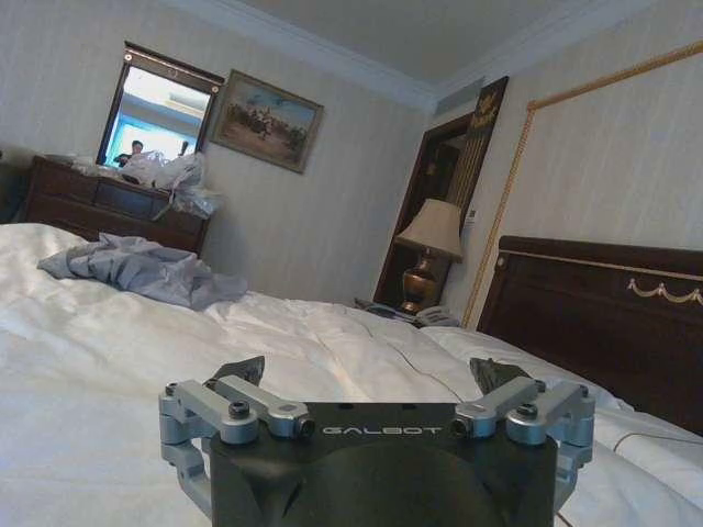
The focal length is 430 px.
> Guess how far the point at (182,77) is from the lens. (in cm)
About 336.0 cm.
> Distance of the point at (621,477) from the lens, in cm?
The camera is 62.3 cm from the point at (621,477).
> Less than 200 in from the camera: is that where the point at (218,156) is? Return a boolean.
true
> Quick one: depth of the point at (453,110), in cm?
352.0 cm, roughly.
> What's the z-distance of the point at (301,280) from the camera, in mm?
The point at (301,280) sits about 3861 mm away.
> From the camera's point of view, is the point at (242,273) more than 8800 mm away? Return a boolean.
false
